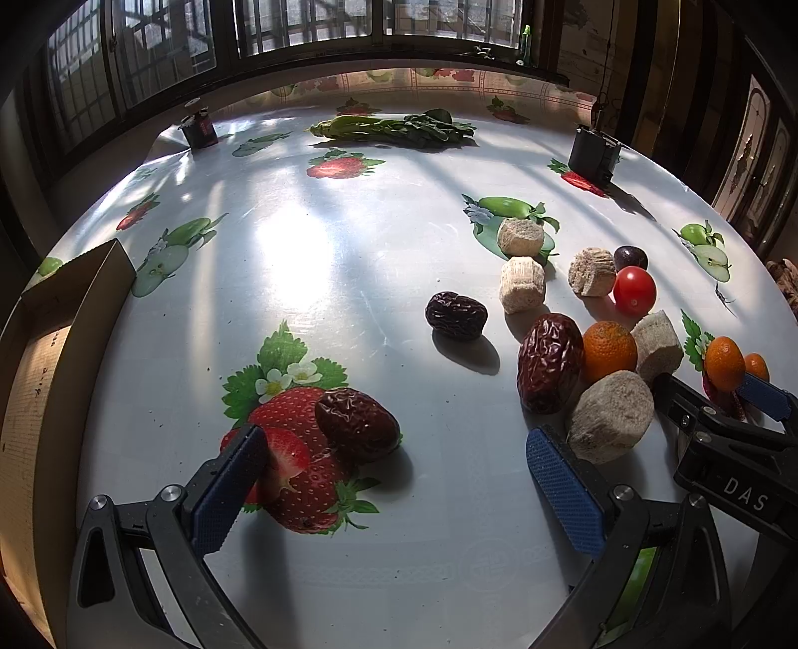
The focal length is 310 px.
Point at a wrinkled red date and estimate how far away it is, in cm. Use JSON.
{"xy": [356, 424], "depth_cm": 9.6}
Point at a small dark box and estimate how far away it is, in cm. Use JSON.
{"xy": [199, 131], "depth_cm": 36.4}
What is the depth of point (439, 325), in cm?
13.1
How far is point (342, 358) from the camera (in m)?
0.131
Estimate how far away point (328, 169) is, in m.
0.250
